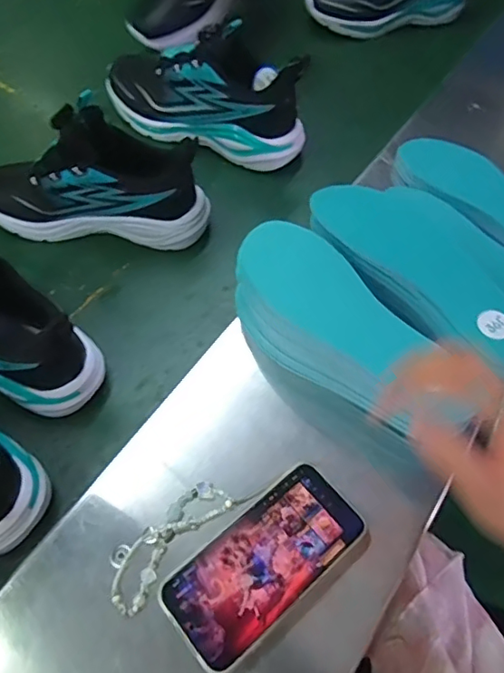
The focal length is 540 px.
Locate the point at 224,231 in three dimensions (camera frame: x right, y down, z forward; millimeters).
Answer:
(-31, -118, 604)

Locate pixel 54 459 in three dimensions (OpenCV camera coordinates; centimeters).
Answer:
(-17.3, 10.8, 46.9)

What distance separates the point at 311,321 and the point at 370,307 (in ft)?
0.163

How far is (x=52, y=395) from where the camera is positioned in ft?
1.520

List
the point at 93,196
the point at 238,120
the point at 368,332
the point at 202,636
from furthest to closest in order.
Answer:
the point at 238,120 > the point at 93,196 > the point at 368,332 > the point at 202,636

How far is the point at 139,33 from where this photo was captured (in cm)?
70.9

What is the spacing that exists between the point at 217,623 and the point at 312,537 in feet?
0.293

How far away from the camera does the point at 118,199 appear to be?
1.774 ft

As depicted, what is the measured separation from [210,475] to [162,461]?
4.3cm

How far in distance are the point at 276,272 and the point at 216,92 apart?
0.284 m

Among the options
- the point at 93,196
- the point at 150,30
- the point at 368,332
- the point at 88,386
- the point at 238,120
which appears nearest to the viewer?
the point at 368,332

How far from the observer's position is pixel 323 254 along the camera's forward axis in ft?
1.493

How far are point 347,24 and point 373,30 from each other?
39 millimetres

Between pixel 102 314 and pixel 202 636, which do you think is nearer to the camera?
pixel 202 636

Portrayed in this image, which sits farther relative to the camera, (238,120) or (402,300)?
(238,120)

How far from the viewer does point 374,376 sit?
413 millimetres

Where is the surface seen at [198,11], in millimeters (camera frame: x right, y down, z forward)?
(-71, -427, 704)

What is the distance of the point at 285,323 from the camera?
43.6cm

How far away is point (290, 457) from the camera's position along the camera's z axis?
0.446 metres

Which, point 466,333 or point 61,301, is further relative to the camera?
point 61,301

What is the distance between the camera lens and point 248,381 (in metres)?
0.482

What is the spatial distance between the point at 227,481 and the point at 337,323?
0.508 ft

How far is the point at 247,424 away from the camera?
1.513 feet
